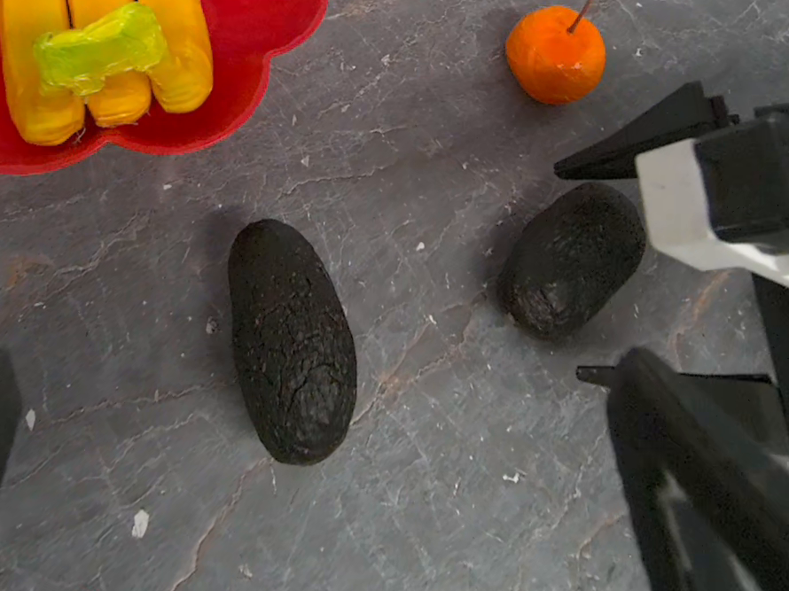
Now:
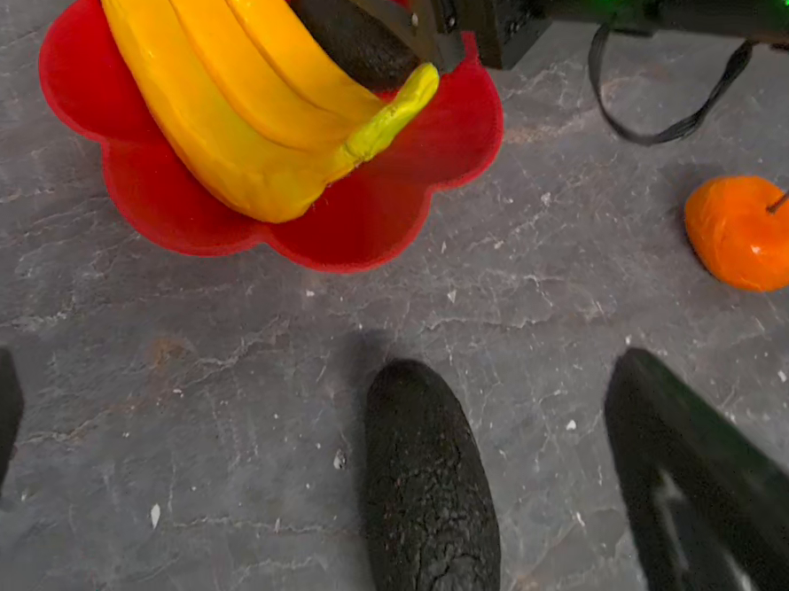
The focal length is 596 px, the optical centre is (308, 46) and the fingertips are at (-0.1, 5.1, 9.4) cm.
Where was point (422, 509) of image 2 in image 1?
[279, 338]
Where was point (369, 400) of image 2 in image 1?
[229, 264]
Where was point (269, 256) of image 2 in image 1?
[119, 158]
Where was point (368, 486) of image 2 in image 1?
[234, 336]
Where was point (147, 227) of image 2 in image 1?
out of view
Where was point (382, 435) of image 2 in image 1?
[240, 287]
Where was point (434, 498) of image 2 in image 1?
[290, 326]
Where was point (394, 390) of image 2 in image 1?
[247, 247]
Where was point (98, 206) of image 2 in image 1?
out of view
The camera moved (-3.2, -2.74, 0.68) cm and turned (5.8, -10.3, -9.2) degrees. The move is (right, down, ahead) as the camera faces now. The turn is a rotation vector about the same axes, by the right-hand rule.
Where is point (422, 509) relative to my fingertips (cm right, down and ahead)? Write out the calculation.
In image 1: (279, 338)
Lens distortion: small, but non-square pixels can throw off triangulation
Estimated depth ≈ 22.3 cm
Right of the camera ≈ 4.3 cm
Down from the camera ≈ 16.3 cm
Offset = (right, down, depth) − fingertips = (4.3, 16.3, 22.3) − (-0.1, 5.1, 9.4) = (4.4, 11.2, 12.9) cm
Would closing now pinch that exact spot? no
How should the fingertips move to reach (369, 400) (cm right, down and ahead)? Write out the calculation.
In image 1: (229, 264)
Lens distortion: small, but non-square pixels can throw off triangulation
Estimated depth ≈ 26.4 cm
Right of the camera ≈ 2.7 cm
Down from the camera ≈ 14.7 cm
Offset = (right, down, depth) − fingertips = (2.7, 14.7, 26.4) − (-0.1, 5.1, 9.4) = (2.8, 9.6, 17.0) cm
Would closing now pinch that exact spot? no
